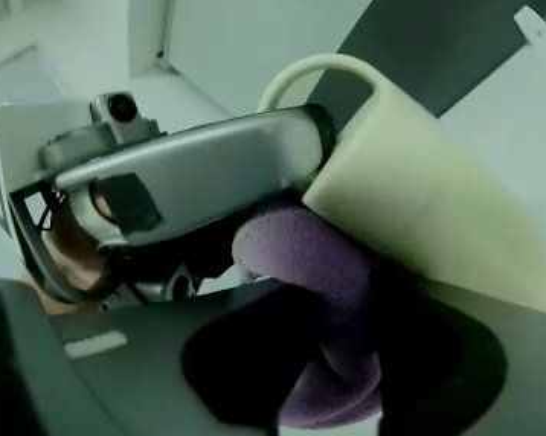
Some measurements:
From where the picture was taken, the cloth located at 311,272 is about 9.4 cm away.
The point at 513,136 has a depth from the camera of 16.0 cm.
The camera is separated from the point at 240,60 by 73.0 cm.
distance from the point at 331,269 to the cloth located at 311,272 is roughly 0.8 cm
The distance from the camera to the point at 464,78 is 26.4 cm.
